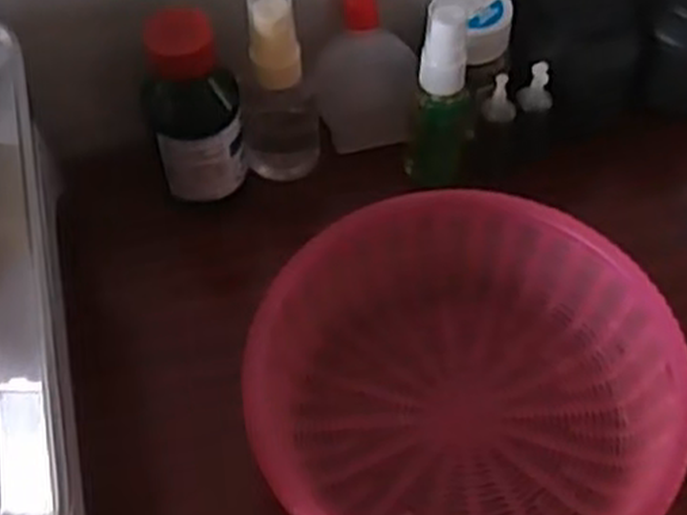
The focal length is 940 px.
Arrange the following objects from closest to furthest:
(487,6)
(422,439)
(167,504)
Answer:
(422,439) < (487,6) < (167,504)

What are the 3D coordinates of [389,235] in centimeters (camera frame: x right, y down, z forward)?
(2.1, -1.0, 41.4)

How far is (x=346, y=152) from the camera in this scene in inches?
18.86

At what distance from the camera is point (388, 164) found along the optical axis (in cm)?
48.7

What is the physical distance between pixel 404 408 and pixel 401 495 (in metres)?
0.038

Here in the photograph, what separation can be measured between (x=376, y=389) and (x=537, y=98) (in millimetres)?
159

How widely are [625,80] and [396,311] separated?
16.6cm

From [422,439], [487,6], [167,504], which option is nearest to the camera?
[422,439]

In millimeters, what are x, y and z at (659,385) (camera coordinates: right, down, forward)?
(125, 51, 365)

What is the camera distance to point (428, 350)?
0.414 metres

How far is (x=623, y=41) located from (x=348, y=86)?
0.136 metres

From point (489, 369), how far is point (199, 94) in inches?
6.92

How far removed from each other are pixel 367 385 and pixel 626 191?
209 mm

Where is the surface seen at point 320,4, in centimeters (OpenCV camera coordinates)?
(-1.1, -12.1, 45.2)

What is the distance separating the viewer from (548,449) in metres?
0.387

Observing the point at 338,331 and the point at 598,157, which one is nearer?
the point at 338,331

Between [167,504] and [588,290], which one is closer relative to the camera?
[588,290]

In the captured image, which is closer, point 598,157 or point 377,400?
point 377,400

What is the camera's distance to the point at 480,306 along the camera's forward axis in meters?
0.432

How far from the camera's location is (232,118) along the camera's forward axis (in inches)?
16.82

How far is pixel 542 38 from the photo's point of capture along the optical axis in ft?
1.463

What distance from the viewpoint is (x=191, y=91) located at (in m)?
0.413

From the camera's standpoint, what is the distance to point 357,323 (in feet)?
1.390
